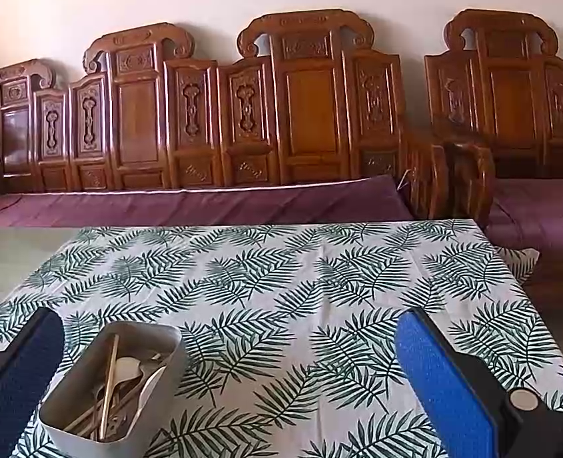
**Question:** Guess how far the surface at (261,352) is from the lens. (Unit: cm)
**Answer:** ~54.8 centimeters

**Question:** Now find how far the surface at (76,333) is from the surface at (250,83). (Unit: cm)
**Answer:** ~116.3 centimeters

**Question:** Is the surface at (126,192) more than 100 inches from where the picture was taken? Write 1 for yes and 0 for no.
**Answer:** 0

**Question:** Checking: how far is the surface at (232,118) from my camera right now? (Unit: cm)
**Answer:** ~150.5 centimeters

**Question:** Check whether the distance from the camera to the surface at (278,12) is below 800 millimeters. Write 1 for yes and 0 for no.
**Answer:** 0

